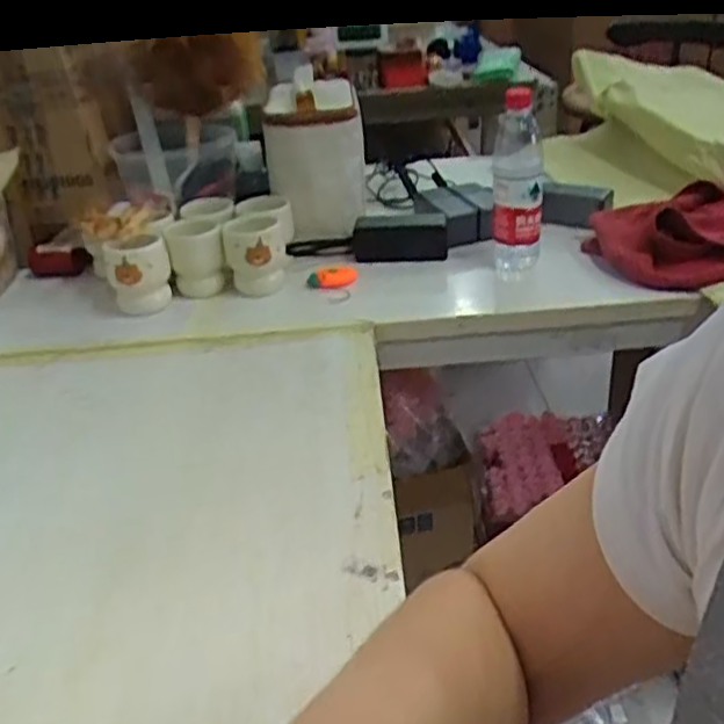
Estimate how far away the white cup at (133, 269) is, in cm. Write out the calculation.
Edge pixels: (142, 233), (142, 315)
True size ≈ 10.4 cm
Size in the image = 315 - 233 = 82 px
Focal length ≈ 760 px
Depth = focal length * true size / size in the image = 760 * 10.4 / 82 = 96.4 cm
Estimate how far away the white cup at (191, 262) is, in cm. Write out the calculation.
Edge pixels: (195, 218), (195, 298)
True size ≈ 10.7 cm
Size in the image = 298 - 218 = 80 px
Depth = focal length * true size / size in the image = 760 * 10.7 / 80 = 101.6 cm
